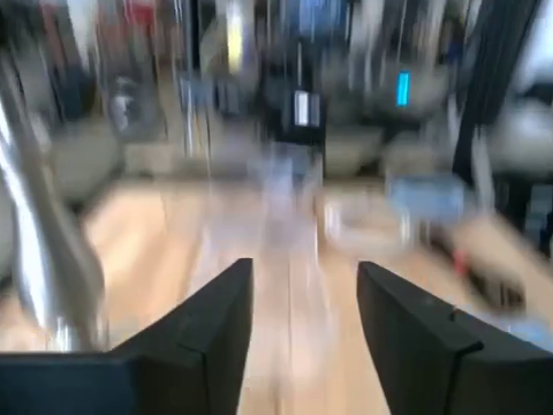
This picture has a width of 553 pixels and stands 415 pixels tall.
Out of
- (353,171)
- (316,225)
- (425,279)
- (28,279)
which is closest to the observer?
(28,279)

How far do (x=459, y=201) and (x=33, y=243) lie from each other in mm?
547

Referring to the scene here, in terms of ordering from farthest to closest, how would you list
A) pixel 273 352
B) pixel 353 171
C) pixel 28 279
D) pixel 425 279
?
pixel 353 171 → pixel 425 279 → pixel 273 352 → pixel 28 279

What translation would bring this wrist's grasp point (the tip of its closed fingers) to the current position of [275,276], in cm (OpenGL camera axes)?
(-1.0, -5.8, -31.8)

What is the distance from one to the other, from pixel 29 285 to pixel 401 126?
70.7 centimetres

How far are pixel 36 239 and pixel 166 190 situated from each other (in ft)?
1.220

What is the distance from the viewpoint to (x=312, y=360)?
33.4 centimetres

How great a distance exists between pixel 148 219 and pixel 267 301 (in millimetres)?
238

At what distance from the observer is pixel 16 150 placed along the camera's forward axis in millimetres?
218

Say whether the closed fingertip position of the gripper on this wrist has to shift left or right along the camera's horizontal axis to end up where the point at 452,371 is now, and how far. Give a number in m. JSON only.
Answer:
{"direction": "right", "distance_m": 0.020}

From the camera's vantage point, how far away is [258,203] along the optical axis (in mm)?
567

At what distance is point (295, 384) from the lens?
1.032 ft

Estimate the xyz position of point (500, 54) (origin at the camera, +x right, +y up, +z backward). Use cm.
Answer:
(41.1, 28.0, -68.7)

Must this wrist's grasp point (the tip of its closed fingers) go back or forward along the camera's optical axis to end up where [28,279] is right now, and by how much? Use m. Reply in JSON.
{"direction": "forward", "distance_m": 0.141}

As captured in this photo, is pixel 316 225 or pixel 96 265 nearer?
pixel 96 265

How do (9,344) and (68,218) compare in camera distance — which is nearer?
(68,218)

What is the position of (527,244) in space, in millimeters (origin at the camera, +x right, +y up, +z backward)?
(314, -47, -468)

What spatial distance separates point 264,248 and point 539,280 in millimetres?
314

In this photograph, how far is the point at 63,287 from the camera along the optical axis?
0.266 m

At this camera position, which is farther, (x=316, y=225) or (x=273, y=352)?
(x=316, y=225)

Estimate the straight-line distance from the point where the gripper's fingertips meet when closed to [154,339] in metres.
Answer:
0.056

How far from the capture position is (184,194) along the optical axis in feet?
1.956

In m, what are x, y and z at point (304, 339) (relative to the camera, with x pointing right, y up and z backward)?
(0.027, -0.125, -0.352)

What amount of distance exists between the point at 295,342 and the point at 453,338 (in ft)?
1.003

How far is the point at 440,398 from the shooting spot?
2.48 inches

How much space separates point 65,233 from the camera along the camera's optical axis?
0.835 ft

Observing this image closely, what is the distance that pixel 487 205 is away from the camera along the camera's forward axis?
55.2cm
